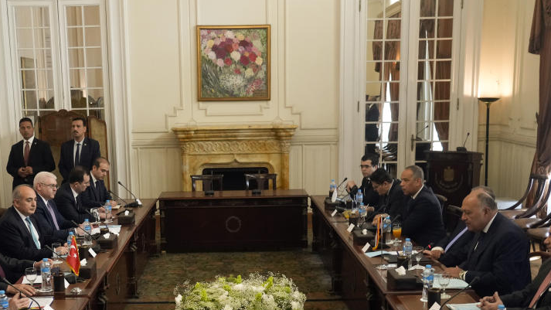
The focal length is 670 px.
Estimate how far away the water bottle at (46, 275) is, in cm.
455.9
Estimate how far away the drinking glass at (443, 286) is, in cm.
450.0
